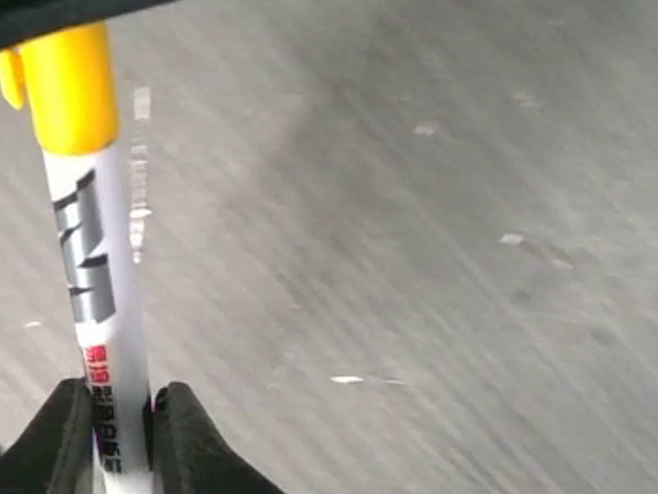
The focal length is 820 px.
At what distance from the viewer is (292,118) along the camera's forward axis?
0.705 ft

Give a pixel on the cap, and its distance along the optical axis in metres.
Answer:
[70,82], 0.101 metres

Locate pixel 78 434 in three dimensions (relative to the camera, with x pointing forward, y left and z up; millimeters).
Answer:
(108, 34, -26)

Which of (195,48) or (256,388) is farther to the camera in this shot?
(256,388)

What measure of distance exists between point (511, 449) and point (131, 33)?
0.496ft

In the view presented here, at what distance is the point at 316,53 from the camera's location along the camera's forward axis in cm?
20.9

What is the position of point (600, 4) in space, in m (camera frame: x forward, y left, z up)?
(0.198, -0.057, 0.052)

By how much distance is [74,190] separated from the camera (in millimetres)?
110

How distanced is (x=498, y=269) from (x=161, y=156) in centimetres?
9.2

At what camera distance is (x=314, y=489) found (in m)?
0.248

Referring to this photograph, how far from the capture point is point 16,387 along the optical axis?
255 millimetres

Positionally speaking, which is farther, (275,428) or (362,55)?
(275,428)

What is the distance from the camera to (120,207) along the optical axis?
0.116m

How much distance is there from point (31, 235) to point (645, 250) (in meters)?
0.163

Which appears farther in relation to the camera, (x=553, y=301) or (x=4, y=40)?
(x=553, y=301)

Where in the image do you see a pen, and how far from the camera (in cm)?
(99, 309), 12.2 cm

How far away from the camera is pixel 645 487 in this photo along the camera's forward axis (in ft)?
0.760

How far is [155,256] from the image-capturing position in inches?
9.15

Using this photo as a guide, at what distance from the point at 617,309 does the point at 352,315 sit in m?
0.063
